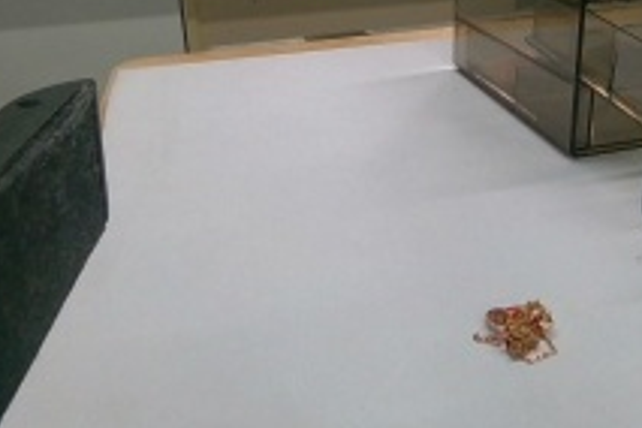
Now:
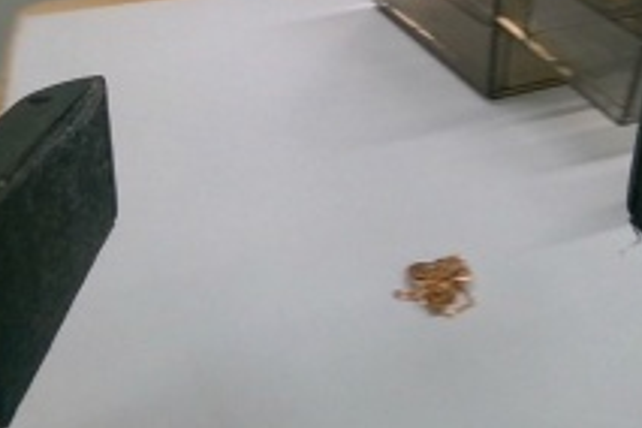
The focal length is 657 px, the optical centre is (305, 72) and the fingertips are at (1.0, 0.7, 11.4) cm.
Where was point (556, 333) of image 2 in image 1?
out of view
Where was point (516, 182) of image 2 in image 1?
[601, 237]
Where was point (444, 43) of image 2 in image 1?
[525, 105]
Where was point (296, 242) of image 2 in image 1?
[373, 283]
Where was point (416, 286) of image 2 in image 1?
[496, 330]
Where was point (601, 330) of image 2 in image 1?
out of view
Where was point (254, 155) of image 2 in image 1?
[332, 202]
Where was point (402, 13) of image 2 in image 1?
[483, 77]
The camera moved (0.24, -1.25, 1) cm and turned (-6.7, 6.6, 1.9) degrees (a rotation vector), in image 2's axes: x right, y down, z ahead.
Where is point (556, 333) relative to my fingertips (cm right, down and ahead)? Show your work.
Match in image 1: out of view, so can't triangulate
Depth by eye ≈ 17.8 cm
Right of the camera = (x − centre x) × depth / focal length = (556 − 305) × 17.8 / 657 = 6.8 cm
Down from the camera = (y − centre y) × depth / focal length = (333 − 72) × 17.8 / 657 = 7.1 cm
Offset = (right, down, depth) − fingertips = (6.8, 7.1, 17.8) − (1.0, 0.7, 11.4) = (5.8, 6.4, 6.4) cm
Would the fingertips close on that exact spot? no
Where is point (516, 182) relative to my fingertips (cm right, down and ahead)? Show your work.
Match in image 1: (601, 237)
Lens distortion: small
Corrected for the turn = (601, 237) rotated by (6.7, -6.6, -1.9) degrees = (513, 144)
Disparity in y = 144 − 182 = -38 px
Pixels from centre = 144 − 72 = 72 px
Depth = (focal length × move down − pixels from centre × move ahead) / disparity = (657 × (-1.25) − 72 × 1) / (-38) = (-821.25 − 72) / (-38) = -893.25 / (-38) = 23.5 cm
Right of the camera = (x − centre x) × depth / focal length = (516 − 305) × 23.5 / 657 = 7.5 cm
Down from the camera = (y − centre y) × depth / focal length = (182 − 72) × 23.5 / 657 = 3.9 cm
Offset = (right, down, depth) − fingertips = (7.5, 3.9, 23.5) − (1.0, 0.7, 11.4) = (6.5, 3.2, 12.1) cm
Would the fingertips close on that exact spot? no
